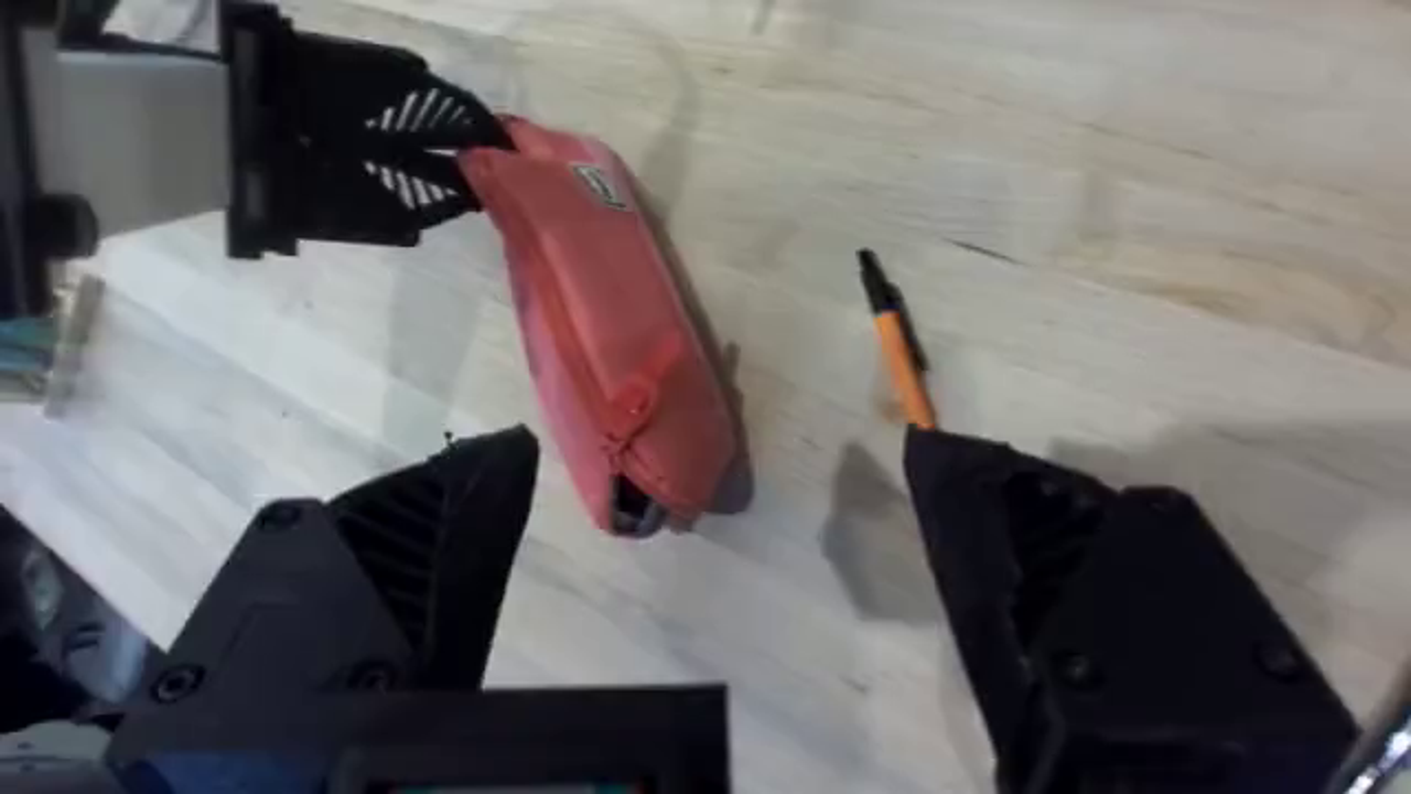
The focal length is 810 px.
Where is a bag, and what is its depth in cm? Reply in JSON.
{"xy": [633, 404], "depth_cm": 34.4}
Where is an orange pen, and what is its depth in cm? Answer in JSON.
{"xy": [905, 356], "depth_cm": 37.2}
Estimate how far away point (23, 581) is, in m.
1.230
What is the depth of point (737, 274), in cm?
42.3
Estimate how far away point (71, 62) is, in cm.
24.8
